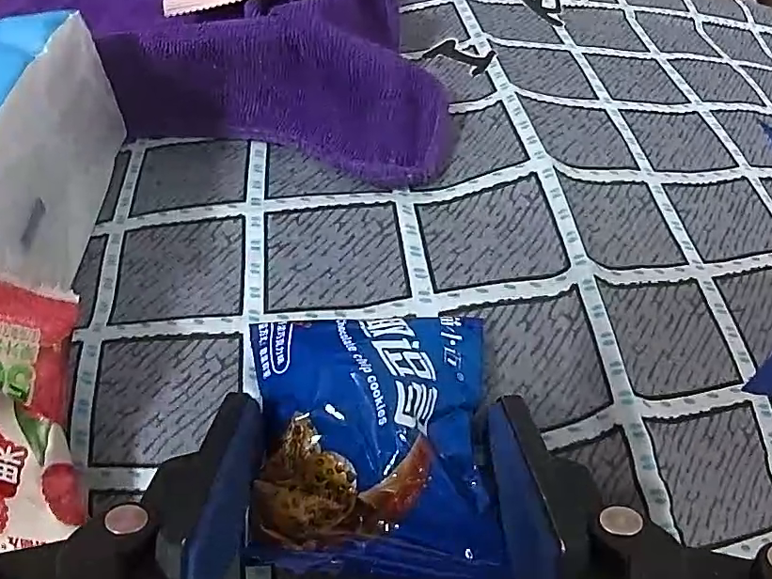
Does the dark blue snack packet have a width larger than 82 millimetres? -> no
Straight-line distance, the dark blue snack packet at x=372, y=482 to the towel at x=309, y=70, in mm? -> 119
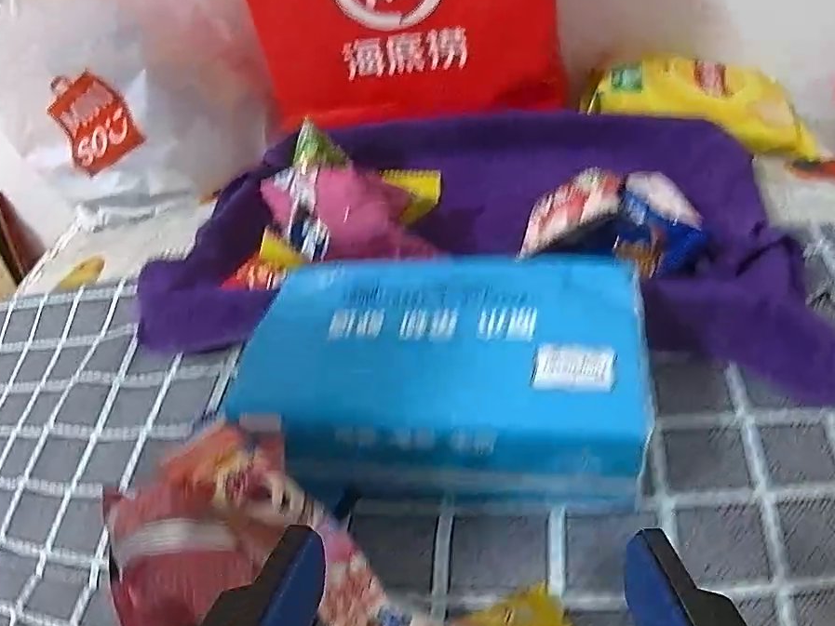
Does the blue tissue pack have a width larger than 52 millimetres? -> yes
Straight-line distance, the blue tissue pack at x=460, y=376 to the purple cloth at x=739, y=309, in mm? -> 132
